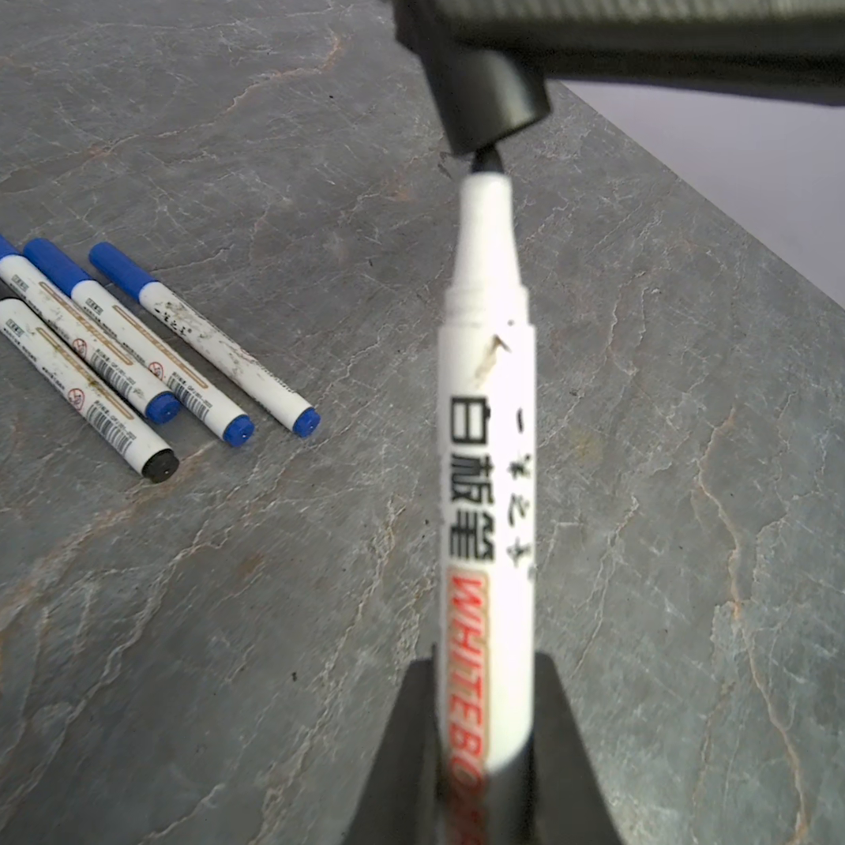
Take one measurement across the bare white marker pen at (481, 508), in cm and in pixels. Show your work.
True size ≈ 1.1 cm
Opposite edges: (440, 508), (533, 509)
Size in pixels = √((533 - 440)² + (509 - 508)²) = 93 px
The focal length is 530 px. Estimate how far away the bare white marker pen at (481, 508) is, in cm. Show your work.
Depth = focal length · true size / size in pixels = 530 · 1.1 / 93 = 6.3 cm
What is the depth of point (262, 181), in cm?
34.1
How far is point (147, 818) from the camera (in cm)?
16.1
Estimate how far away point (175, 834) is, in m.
0.161
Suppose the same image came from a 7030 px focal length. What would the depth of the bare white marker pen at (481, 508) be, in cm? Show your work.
Depth = focal length · true size / size in pixels = 7030 · 1.1 / 93 = 83.2 cm
